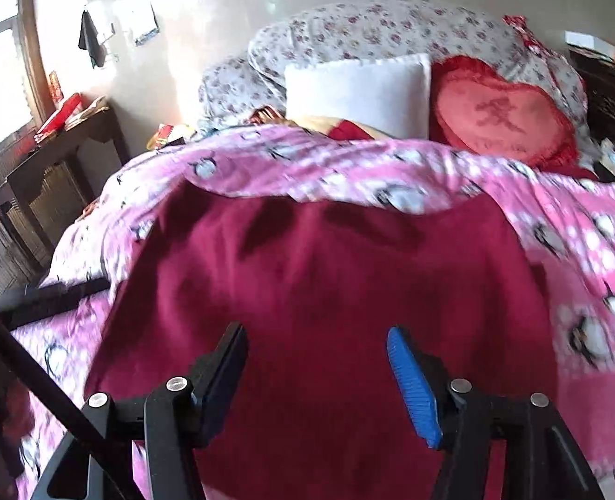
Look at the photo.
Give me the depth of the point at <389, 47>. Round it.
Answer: About 25 inches.
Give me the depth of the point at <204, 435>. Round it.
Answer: About 2 inches.
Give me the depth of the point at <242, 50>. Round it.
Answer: About 33 inches.
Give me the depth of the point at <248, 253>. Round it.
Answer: About 9 inches.
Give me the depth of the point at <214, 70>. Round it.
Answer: About 33 inches.
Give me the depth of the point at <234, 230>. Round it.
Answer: About 9 inches.
